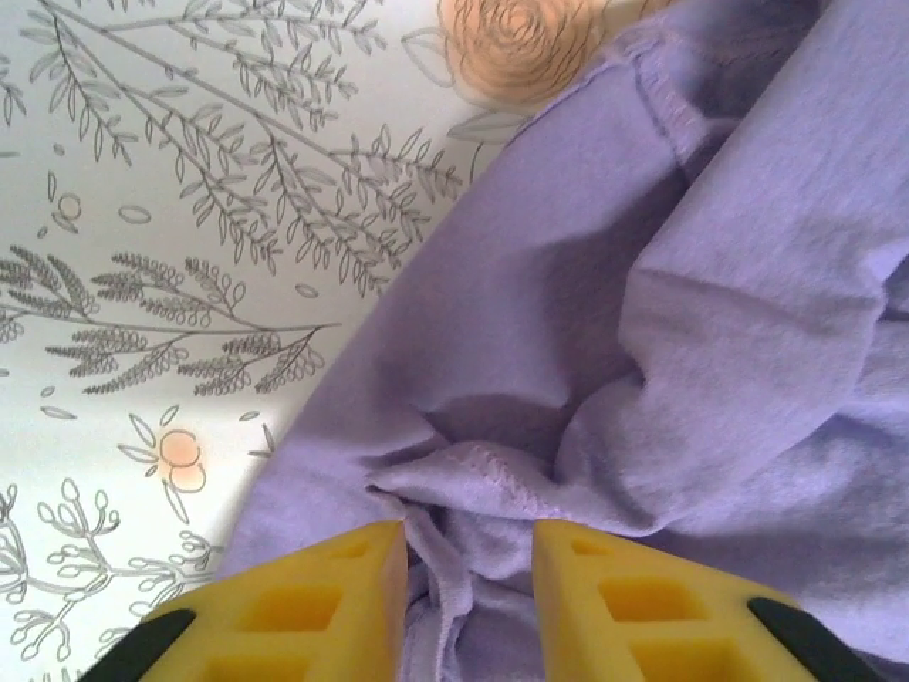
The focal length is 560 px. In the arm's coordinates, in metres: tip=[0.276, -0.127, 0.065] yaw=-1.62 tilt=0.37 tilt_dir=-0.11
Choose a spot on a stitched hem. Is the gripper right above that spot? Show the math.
Stitched hem: pixel (483, 466)
Where the gripper would land: (465, 479)
Error right in the picture ≈ 0.004 m
Error up in the picture ≈ 0.003 m
Picture right, in the arm's axes = (cos(yaw), sin(yaw)) = (cos(-1.62), sin(-1.62)) = (-0.049, -0.999)
Picture up, in the arm's axes = (-sin(yaw), cos(yaw)) = (0.999, -0.049)
Move = error right × picture right + error up × picture up = 0.004 × (-0.049, -0.999) + 0.003 × (0.999, -0.049) = (0.003, -0.004) m
New position = tip + move = (0.276, -0.127) + (0.003, -0.004) = (0.279, -0.131) m
Length of the move = √(0.003² + (-0.004)²) = 0.005 m
Lined up (within 0.02 m)? 0.005 < 0.02, so yes
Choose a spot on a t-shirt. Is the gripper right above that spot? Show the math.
T-shirt: pixel (710, 328)
Where the gripper would land: (465, 479)
Error right in the picture ≈ 0.050 m
Error up in the picture ≈ 0.035 m
Picture right, in the arm's axes = (cos(yaw), sin(yaw)) = (cos(-1.62), sin(-1.62)) = (-0.049, -0.999)
Picture up, in the arm's axes = (-sin(yaw), cos(yaw)) = (0.999, -0.049)
Move = error right × picture right + error up × picture up = 0.050 × (-0.049, -0.999) + 0.035 × (0.999, -0.049) = (0.033, -0.052) m
New position = tip + move = (0.276, -0.127) + (0.033, -0.052) = (0.309, -0.179) m
Length of the move = √(0.033² + (-0.052)²) = 0.062 m
Lined up (within 0.02 m)? 0.062 ≥ 0.02, so no
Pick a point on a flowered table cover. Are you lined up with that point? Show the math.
Flowered table cover: pixel (156, 213)
Where the gripper would land: (465, 479)
Error right in the picture ≈ -0.076 m
Error up in the picture ≈ 0.064 m
Picture right, in the arm's axes = (cos(yaw), sin(yaw)) = (cos(-1.62), sin(-1.62)) = (-0.049, -0.999)
Picture up, in the arm's axes = (-sin(yaw), cos(yaw)) = (0.999, -0.049)
Move = error right × picture right + error up × picture up = -0.076 × (-0.049, -0.999) + 0.064 × (0.999, -0.049) = (0.068, 0.073) m
New position = tip + move = (0.276, -0.127) + (0.068, 0.073) = (0.344, -0.054) m
Length of the move = √(0.068² + 0.073²) = 0.100 m
Lined up (within 0.02 m)? 0.100 ≥ 0.02, so no
